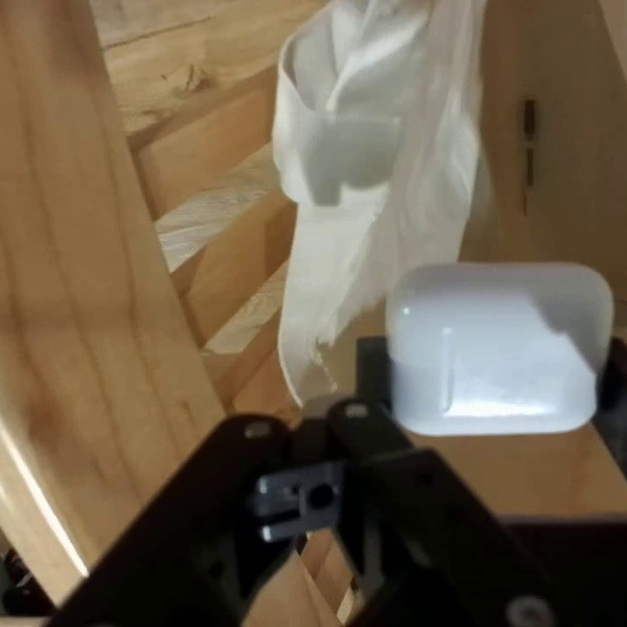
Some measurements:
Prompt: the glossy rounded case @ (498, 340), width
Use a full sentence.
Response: Width-wise, the glossy rounded case @ (498, 340) comes in at 5.4 centimeters.

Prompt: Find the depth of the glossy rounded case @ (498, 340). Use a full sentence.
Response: Seen from the camera, the glossy rounded case @ (498, 340) lies at a depth of 15.0 centimeters.

